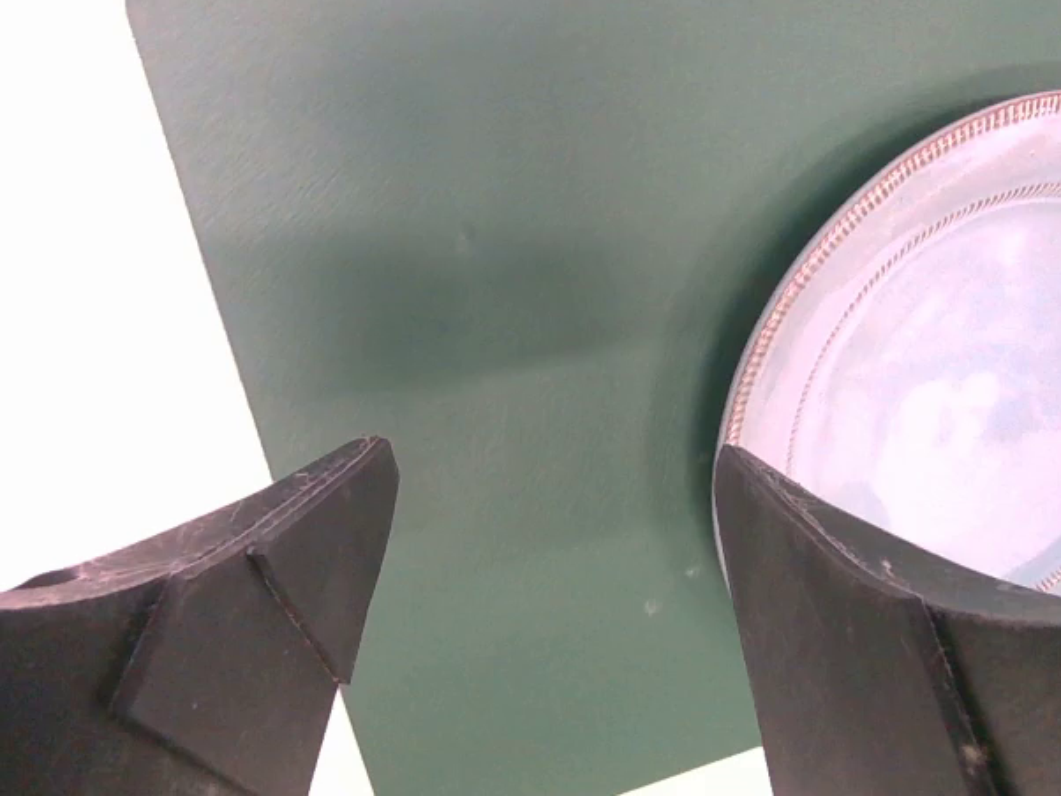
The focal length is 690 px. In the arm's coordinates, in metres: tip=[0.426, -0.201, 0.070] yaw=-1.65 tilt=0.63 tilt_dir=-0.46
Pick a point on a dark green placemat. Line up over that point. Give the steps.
Dark green placemat: pixel (506, 192)
Where the gripper would land: (509, 379)
Error right in the picture: about 0.001 m
Error up in the picture: about 0.052 m
Picture right, in the arm's axes = (cos(yaw), sin(yaw)) = (cos(-1.65), sin(-1.65)) = (-0.079, -0.997)
Picture up, in the arm's axes = (-sin(yaw), cos(yaw)) = (0.997, -0.079)
Move = error right * picture right + error up * picture up = 0.001 * (-0.079, -0.997) + 0.052 * (0.997, -0.079) = (0.052, -0.005) m
Target = tip + move = (0.426, -0.201) + (0.052, -0.005) = (0.478, -0.206) m
Length of the move = sqrt(0.052^2 + (-0.005)^2) = 0.052 m
Lined up before moving (within 0.02 m)? 0.052 >= 0.02, so no
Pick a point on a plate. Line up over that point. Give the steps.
Plate: pixel (934, 368)
Where the gripper would land: (509, 379)
Error right in the picture: about 0.142 m
Error up in the picture: about -0.005 m
Picture right, in the arm's axes = (cos(yaw), sin(yaw)) = (cos(-1.65), sin(-1.65)) = (-0.079, -0.997)
Picture up, in the arm's axes = (-sin(yaw), cos(yaw)) = (0.997, -0.079)
Move = error right * picture right + error up * picture up = 0.142 * (-0.079, -0.997) + (-0.005) * (0.997, -0.079) = (-0.016, -0.141) m
Target = tip + move = (0.426, -0.201) + (-0.016, -0.141) = (0.410, -0.342) m
Length of the move = sqrt((-0.016)^2 + (-0.141)^2) = 0.142 m
Lined up before moving (within 0.02 m)? 0.142 >= 0.02, so no
